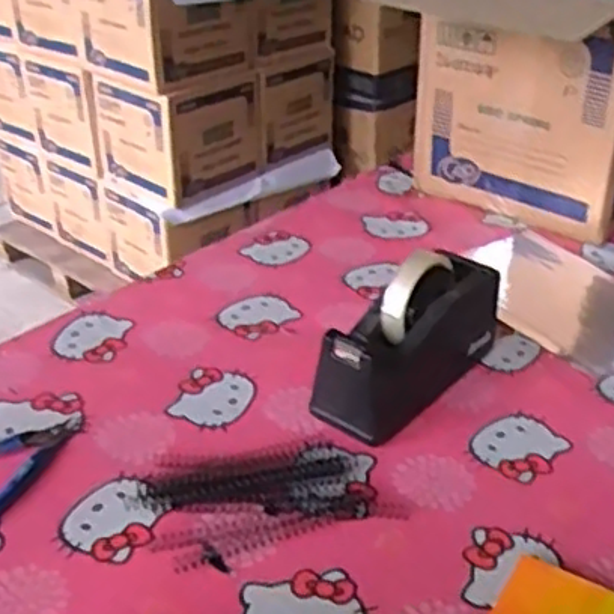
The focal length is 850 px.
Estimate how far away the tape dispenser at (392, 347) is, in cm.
76.8
